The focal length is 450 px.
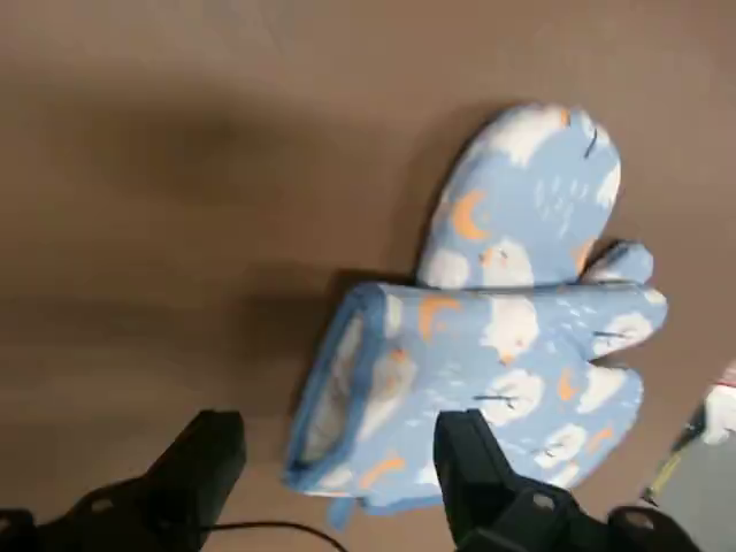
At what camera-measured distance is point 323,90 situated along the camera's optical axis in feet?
0.60

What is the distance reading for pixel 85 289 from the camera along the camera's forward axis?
18.5 centimetres

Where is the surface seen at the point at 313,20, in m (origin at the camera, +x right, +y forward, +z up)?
(-0.023, 0.172, 0.102)

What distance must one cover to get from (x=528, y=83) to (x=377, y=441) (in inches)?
7.50

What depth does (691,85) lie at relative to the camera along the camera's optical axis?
0.830 feet

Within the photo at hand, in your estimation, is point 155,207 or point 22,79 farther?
point 155,207

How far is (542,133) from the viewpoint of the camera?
0.20 meters

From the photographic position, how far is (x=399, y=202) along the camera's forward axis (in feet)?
0.72

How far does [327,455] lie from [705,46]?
0.30 metres

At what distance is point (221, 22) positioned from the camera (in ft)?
0.53

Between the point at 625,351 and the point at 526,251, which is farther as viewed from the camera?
the point at 625,351

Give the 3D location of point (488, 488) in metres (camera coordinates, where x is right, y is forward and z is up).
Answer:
(0.026, 0.100, -0.047)

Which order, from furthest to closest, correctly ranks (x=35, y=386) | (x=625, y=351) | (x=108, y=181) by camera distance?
(x=625, y=351) > (x=35, y=386) > (x=108, y=181)

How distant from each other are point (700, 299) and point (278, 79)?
0.36m

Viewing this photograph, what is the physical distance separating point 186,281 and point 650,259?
0.28 m

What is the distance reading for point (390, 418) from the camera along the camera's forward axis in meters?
0.21

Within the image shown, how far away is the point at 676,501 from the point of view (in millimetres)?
2436

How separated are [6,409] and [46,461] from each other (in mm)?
35

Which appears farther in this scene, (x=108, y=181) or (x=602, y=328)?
(x=602, y=328)

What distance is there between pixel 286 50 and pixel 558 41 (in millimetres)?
131

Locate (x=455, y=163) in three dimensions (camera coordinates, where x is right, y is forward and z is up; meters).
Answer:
(0.042, 0.221, 0.058)

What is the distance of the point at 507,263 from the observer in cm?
23.3

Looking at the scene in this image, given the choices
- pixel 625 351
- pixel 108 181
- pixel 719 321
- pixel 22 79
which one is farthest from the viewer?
pixel 719 321
